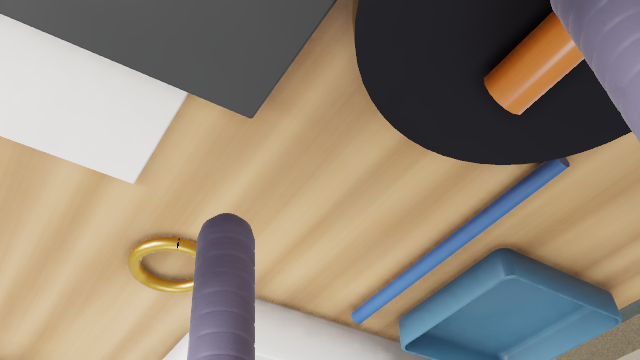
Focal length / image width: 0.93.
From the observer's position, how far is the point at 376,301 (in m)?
0.48

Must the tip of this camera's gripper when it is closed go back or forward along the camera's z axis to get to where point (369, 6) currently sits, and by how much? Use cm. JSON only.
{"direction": "forward", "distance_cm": 11.8}

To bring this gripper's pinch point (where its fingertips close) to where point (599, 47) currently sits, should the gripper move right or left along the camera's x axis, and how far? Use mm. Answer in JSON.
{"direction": "right", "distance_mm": 59}

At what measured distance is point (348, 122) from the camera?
0.35 meters

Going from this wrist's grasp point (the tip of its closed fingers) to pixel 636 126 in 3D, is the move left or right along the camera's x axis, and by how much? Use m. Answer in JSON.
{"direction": "right", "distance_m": 0.060}

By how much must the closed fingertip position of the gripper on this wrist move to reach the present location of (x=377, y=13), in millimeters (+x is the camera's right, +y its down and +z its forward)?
(34, -39, 121)

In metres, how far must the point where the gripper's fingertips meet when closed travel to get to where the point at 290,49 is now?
0.16

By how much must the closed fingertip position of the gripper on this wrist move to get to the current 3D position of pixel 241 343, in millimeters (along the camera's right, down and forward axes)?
(-10, 73, 10)

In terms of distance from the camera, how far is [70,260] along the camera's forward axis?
0.44m

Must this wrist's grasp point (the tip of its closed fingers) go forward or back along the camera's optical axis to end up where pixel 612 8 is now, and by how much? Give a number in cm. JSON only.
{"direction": "back", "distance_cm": 3.1}

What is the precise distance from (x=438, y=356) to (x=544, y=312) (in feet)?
0.32

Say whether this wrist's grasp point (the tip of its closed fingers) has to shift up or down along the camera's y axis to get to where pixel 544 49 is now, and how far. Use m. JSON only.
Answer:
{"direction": "up", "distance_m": 0.022}

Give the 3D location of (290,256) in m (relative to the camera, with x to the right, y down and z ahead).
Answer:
(-0.022, 0.057, 0.445)

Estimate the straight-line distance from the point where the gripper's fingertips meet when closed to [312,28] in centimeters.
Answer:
15.2

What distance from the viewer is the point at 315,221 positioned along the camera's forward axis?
41.5 centimetres

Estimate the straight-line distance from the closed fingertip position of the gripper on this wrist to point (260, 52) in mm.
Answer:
160

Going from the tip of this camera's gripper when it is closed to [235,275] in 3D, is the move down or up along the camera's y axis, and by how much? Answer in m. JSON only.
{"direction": "down", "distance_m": 0.058}

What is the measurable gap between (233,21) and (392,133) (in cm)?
12.3

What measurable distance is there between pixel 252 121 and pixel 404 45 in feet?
0.37

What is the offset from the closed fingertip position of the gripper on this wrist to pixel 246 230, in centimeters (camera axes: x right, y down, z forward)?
(-1.2, 4.7, 3.5)
